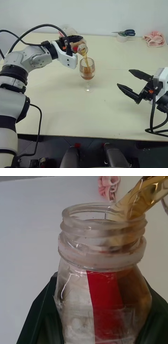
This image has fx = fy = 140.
In this image, the depth of the point at (103, 196) is roughly 65.3 cm.
The estimated depth of the point at (78, 332) from the camera is 6.4 cm.
Seen from the camera, the point at (39, 320) lies at a depth of 5.8 cm.
